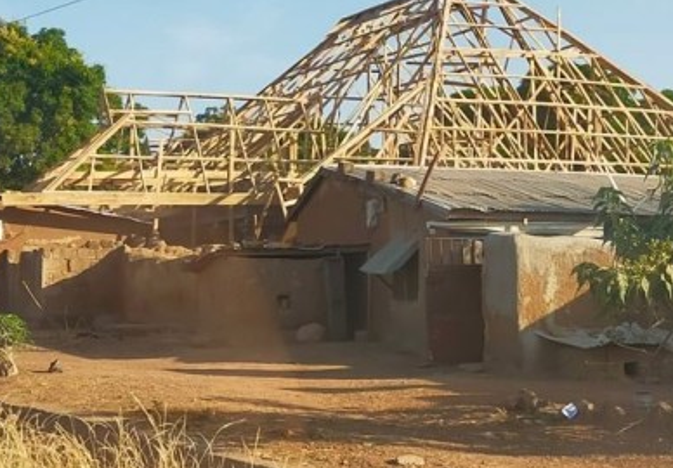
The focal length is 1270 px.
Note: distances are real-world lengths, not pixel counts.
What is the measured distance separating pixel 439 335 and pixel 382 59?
596 inches

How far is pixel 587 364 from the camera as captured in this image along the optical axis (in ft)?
47.6

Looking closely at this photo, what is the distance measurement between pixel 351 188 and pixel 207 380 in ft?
30.5

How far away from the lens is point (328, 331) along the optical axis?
22.7 m

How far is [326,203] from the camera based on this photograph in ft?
81.2

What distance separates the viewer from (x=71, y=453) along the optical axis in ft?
23.5

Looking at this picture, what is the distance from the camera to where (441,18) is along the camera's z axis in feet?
97.4

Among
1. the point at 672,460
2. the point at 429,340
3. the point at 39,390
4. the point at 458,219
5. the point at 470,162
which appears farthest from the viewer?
the point at 470,162

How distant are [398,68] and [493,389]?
1726 cm

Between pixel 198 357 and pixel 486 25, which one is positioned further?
pixel 486 25

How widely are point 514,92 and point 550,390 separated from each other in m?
18.1

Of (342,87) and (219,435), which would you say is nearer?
(219,435)

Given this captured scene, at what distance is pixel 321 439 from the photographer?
952 centimetres

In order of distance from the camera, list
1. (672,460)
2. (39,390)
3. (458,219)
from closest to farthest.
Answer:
(672,460) → (39,390) → (458,219)

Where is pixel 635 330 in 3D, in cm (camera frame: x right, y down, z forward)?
(339, 109, 1434)

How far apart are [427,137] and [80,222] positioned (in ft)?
28.1

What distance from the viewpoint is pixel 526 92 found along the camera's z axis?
32.4 m

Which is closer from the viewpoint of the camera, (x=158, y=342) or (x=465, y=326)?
(x=465, y=326)

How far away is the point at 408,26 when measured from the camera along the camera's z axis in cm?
3116

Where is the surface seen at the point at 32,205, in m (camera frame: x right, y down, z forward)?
(-6.20, -0.59, 25.99)

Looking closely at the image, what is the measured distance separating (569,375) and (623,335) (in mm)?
836

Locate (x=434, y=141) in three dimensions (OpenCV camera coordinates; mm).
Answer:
(2214, -2097, 28599)

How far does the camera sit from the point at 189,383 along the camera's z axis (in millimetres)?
14022
